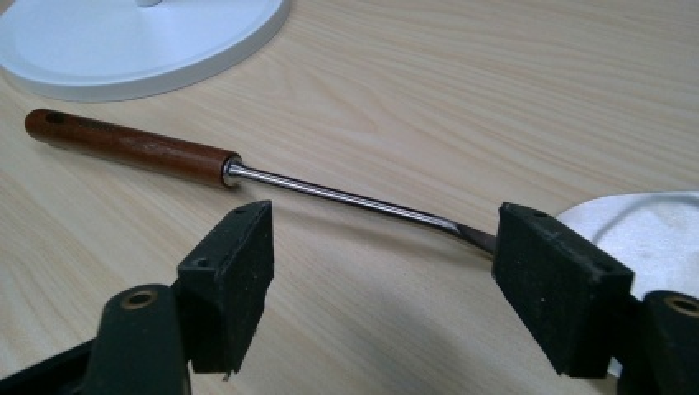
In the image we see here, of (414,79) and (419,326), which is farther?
(414,79)

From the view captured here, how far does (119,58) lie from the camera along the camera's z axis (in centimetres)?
22.4

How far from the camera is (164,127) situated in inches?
7.90

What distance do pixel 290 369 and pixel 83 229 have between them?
11.8cm

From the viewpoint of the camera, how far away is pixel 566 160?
174mm

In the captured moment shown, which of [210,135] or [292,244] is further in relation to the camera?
[210,135]

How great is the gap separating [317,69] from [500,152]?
4.77 inches

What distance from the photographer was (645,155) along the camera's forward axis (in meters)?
0.174

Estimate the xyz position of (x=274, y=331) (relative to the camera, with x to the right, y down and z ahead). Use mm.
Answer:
(-28, 50, 133)

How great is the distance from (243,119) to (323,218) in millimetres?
83

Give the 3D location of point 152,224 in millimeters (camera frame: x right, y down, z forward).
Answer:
(-89, 13, 162)

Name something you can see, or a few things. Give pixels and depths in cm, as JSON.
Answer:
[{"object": "steel shaft", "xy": [347, 198], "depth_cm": 15.5}]

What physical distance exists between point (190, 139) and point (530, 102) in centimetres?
18.9

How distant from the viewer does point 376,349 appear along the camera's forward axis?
0.417ft

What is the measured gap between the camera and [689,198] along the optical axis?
0.154m

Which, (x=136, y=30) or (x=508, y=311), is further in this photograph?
(x=136, y=30)

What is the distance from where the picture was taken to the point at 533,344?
125 millimetres

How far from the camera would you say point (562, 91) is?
0.204 meters
